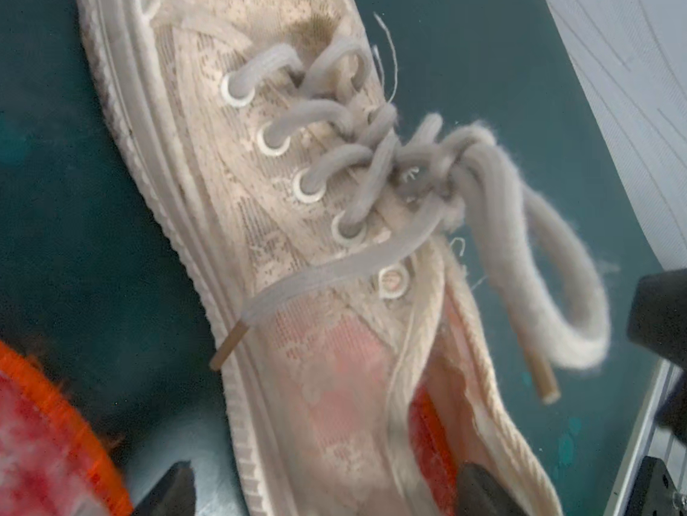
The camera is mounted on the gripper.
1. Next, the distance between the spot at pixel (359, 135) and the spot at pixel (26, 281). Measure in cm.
10.9
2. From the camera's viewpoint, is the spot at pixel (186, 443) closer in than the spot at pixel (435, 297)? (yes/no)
No.
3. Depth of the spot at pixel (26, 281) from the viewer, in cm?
11.7
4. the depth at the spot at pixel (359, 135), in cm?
13.2
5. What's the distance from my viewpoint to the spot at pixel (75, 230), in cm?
12.6
